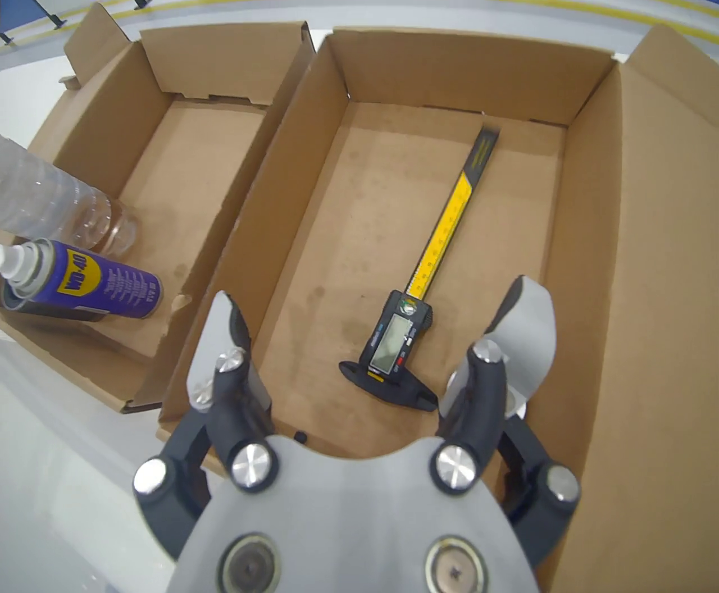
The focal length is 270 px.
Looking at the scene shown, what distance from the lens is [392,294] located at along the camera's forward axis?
0.196 meters

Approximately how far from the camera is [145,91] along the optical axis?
28.7 cm

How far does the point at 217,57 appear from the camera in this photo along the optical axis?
0.250m

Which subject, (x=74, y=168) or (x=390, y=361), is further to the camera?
(x=74, y=168)

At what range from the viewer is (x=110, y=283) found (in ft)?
0.651

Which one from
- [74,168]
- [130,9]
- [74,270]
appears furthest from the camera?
[130,9]

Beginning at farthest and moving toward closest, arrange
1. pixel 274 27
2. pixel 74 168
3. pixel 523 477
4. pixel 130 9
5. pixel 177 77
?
pixel 130 9, pixel 177 77, pixel 74 168, pixel 274 27, pixel 523 477

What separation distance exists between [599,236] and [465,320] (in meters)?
0.093

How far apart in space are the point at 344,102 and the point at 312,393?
0.873 ft

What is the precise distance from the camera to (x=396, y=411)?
7.41 inches

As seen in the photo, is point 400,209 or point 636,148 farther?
point 400,209

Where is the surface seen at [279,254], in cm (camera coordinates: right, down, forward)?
(-6.5, -2.6, 22.3)

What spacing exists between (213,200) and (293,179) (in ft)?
0.338

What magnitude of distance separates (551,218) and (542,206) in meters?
0.011

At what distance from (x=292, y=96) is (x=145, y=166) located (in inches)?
8.33

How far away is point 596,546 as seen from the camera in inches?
4.01

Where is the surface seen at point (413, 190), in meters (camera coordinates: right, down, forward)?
(0.047, -0.081, 0.229)

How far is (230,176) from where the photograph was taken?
266mm

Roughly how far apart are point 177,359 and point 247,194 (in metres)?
0.122

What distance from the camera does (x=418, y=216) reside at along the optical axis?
0.728 ft

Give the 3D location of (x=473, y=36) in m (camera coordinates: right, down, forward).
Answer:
(0.083, -0.179, 0.182)

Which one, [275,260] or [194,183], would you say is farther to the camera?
[194,183]

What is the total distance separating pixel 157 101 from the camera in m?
0.300
